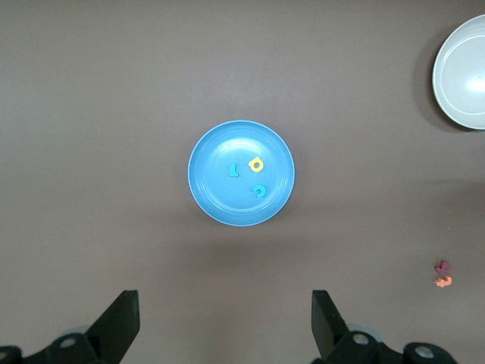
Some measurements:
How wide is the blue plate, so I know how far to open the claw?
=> 7.9 inches
